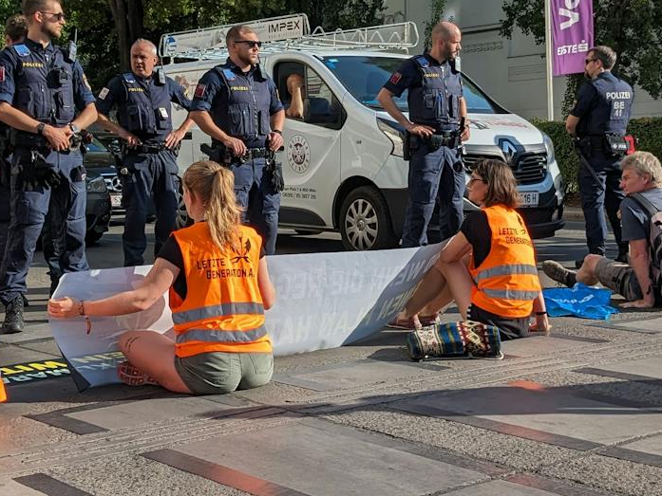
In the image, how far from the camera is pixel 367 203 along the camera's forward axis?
11.6 meters

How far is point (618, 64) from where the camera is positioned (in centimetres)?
2800

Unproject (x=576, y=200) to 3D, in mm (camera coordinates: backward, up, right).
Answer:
(-18702, 731, 3724)

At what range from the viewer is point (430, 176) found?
9238mm

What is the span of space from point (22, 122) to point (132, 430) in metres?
3.03

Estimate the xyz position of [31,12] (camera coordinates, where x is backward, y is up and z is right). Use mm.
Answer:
(-7886, 1535, -1952)

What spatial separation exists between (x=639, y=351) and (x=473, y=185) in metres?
1.33

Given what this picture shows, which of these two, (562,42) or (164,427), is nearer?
(164,427)

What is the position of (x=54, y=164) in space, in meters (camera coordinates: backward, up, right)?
(-7.93, 0.54, -1.79)

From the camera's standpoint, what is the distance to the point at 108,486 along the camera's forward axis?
4471 mm

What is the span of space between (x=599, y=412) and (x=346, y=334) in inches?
84.9

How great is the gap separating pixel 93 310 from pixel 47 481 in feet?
4.81

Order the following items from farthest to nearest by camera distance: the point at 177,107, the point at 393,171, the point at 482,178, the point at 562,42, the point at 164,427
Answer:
the point at 562,42 → the point at 177,107 → the point at 393,171 → the point at 482,178 → the point at 164,427

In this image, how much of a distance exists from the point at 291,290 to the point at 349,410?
146 cm

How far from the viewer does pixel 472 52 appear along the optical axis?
39218 mm

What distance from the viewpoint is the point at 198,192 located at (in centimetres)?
578

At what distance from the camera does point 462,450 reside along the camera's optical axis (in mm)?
4887

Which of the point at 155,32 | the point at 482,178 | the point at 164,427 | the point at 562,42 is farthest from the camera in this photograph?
the point at 155,32

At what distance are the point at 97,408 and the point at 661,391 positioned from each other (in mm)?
2674

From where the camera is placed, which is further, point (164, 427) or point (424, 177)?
point (424, 177)

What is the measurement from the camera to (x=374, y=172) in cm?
1142

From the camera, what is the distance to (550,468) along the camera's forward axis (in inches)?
181
